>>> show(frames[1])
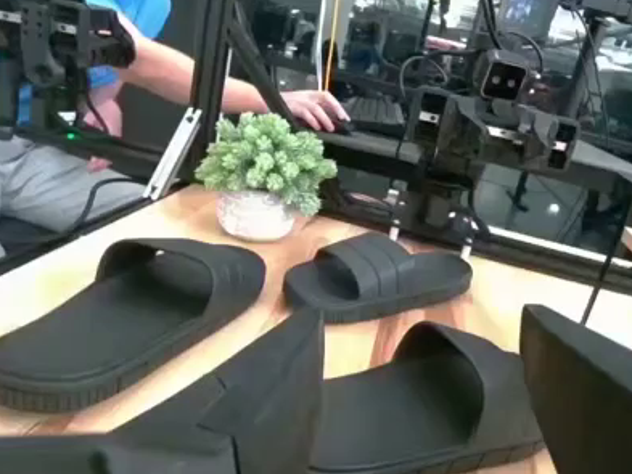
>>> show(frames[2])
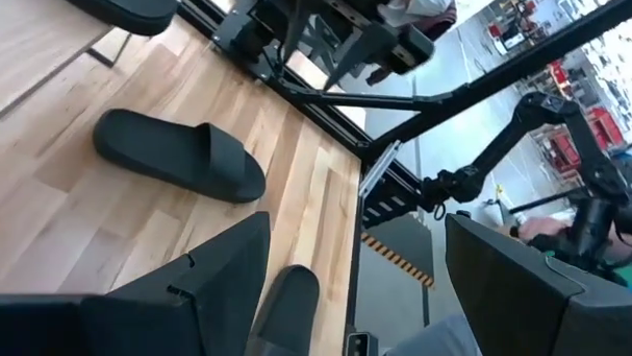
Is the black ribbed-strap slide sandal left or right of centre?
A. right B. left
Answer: B
